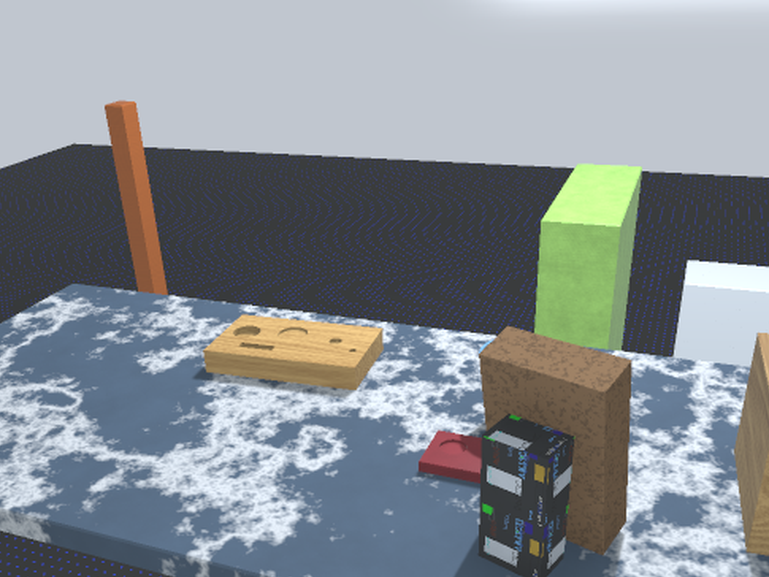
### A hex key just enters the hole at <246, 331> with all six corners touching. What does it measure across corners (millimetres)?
36

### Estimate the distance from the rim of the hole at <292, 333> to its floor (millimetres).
4

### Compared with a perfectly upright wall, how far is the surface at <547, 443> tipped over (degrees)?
90

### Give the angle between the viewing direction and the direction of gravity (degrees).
68

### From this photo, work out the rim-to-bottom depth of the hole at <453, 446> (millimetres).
3

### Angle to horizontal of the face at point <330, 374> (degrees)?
90

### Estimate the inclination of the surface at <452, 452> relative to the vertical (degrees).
84

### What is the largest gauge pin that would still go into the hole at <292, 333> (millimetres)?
38

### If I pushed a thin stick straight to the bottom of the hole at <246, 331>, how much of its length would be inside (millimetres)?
9

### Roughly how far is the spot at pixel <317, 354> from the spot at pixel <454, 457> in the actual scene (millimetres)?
249

